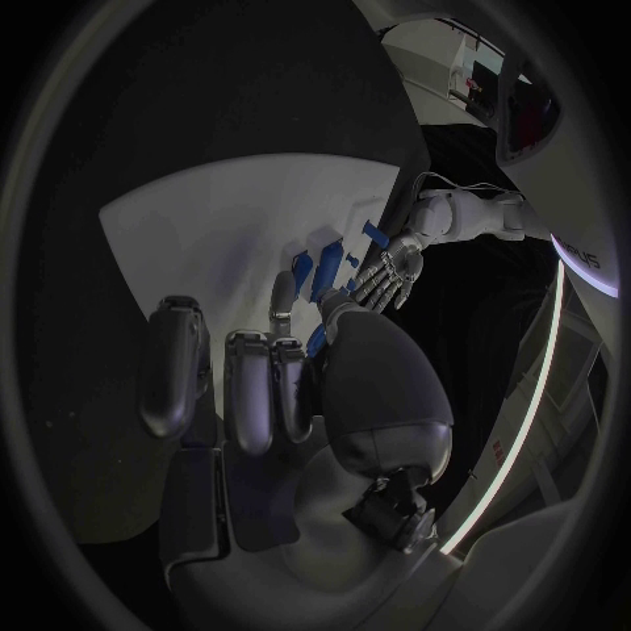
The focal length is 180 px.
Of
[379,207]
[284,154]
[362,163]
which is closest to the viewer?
[284,154]

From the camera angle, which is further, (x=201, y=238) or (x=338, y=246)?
(x=338, y=246)

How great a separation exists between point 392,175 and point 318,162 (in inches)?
7.69

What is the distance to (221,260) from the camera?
0.323ft

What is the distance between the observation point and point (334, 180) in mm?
140

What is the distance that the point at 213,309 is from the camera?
113 millimetres

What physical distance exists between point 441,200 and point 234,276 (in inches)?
17.91

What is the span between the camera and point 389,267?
0.381m

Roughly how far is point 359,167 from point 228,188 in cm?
14.1

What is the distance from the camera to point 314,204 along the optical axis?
13.8 centimetres

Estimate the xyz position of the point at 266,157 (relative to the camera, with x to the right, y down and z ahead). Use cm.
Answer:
(-2.5, -7.1, 8.2)

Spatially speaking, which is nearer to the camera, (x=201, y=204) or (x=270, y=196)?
(x=201, y=204)

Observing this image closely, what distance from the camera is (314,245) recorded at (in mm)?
161

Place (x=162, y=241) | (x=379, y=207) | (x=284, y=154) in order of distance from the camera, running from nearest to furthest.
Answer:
(x=162, y=241), (x=284, y=154), (x=379, y=207)

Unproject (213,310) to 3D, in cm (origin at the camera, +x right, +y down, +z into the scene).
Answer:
(-6.9, -0.2, 11.4)

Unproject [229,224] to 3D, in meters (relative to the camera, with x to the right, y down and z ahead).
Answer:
(-0.046, -0.041, 0.089)

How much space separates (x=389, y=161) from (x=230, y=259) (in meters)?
0.242

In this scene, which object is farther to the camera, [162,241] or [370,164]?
[370,164]

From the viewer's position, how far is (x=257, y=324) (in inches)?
6.73

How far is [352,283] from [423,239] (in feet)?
0.658

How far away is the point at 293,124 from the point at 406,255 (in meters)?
0.372

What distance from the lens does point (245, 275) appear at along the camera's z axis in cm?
12.2

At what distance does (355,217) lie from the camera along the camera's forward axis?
0.209m
